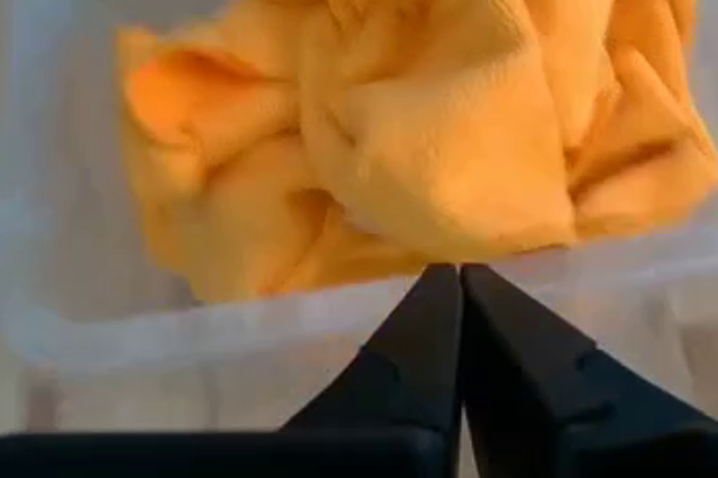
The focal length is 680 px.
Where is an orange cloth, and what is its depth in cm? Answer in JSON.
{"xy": [423, 110], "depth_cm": 19.9}
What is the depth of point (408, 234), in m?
0.205
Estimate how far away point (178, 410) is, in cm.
30.8
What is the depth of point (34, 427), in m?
0.304
